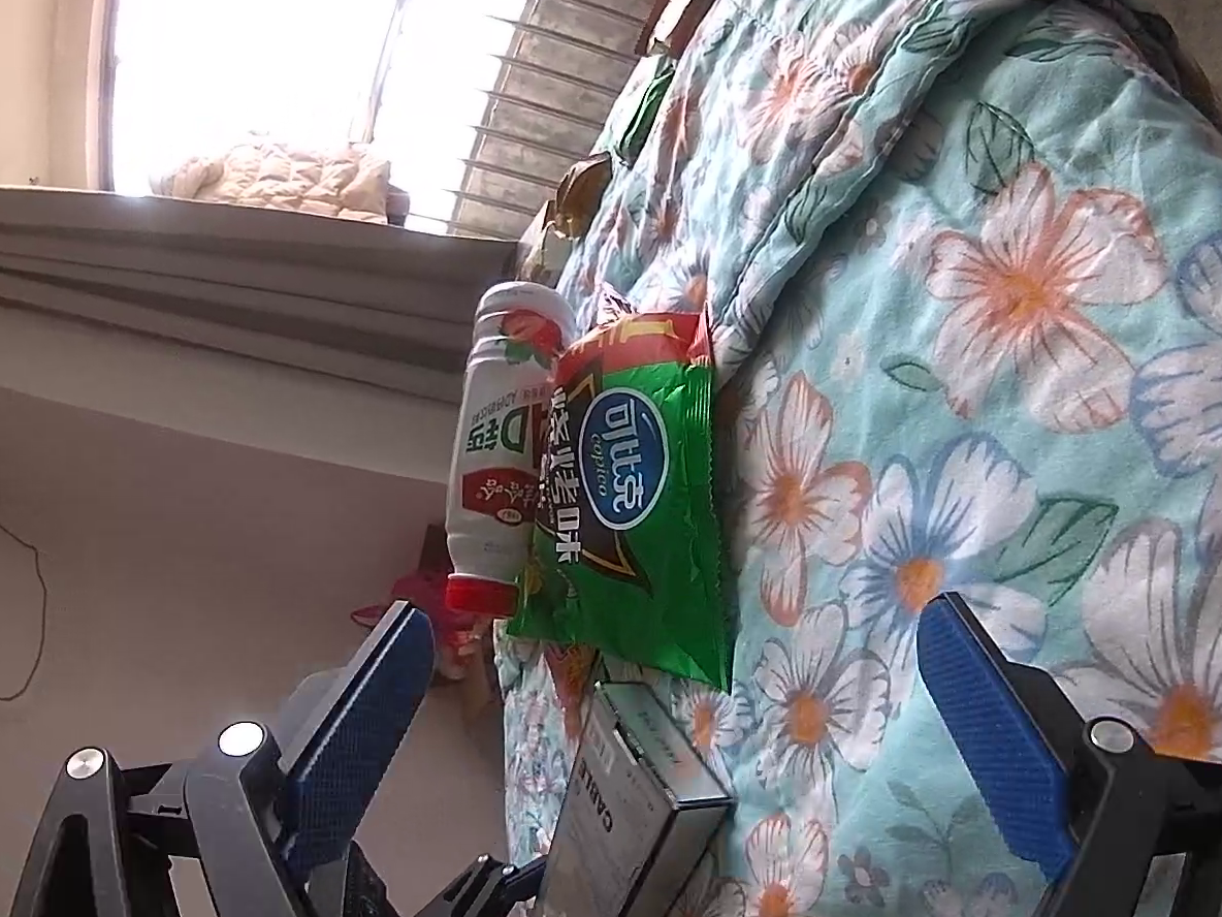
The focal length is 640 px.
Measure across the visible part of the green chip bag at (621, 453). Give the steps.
Actual size ≈ 14.9 cm
Edges: (621, 317), (621, 657)
Size in pixels = 657 - 317 = 340 px
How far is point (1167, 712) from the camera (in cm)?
7.7
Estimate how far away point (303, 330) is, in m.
1.395
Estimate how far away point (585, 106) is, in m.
2.145
